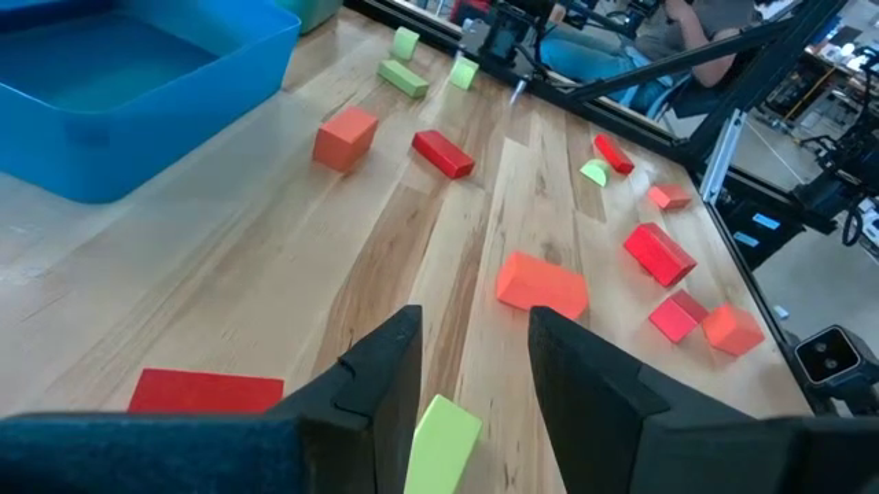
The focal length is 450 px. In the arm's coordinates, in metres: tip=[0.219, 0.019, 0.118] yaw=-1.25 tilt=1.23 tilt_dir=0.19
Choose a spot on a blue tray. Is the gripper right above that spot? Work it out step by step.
Blue tray: at (132, 74)
Going straight down, the gripper lands: below the image
Offset right in the image ~ -0.236 m
Offset up in the image ~ 0.298 m
Image right, in the arm's axes = (cos(yaw), sin(yaw)) = (cos(-1.25), sin(-1.25)) = (0.315, -0.949)
Image up, in the arm's axes = (-sin(yaw), cos(yaw)) = (0.949, 0.315)
Move = offset right * image right + offset up * image up = -0.236 * (0.315, -0.949) + 0.298 * (0.949, 0.315) = (0.208, 0.318) m
New position = tip + move = (0.219, 0.019) + (0.208, 0.318) = (0.427, 0.337) m
Distance to move = sqrt(0.208**2 + 0.318**2) = 0.380 m
Lined up (within 0.02 m)? 0.380 >= 0.02, so no
